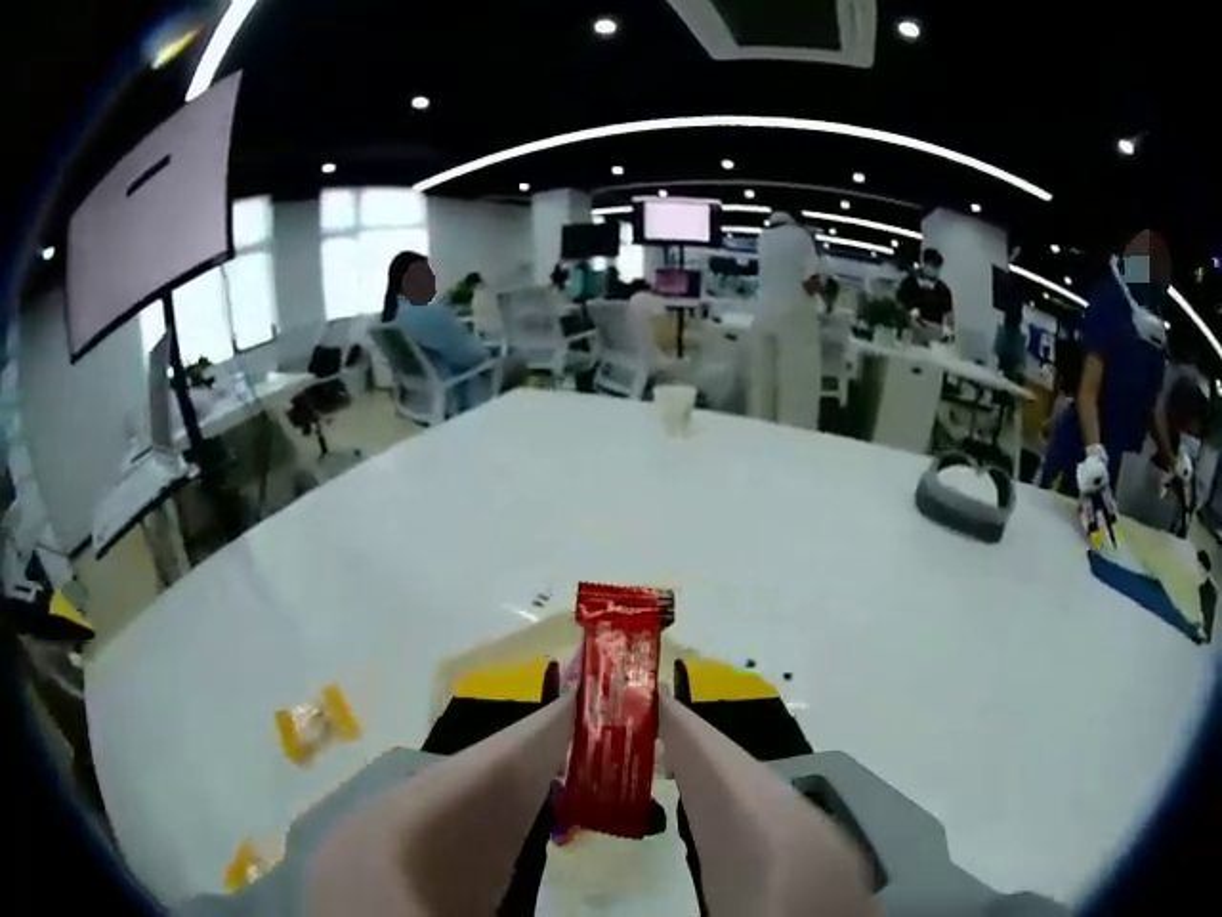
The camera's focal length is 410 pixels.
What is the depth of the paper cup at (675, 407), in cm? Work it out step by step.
Actual size ≈ 9.1 cm
Endpoints: (675, 384), (675, 436)
Size in the image = 436 − 384 = 52 px
Distance = focal length × actual size / size in the image = 410 × 9.1 / 52 = 71.8 cm
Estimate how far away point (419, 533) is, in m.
0.45
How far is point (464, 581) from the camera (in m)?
0.38
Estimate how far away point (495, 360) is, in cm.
176.9
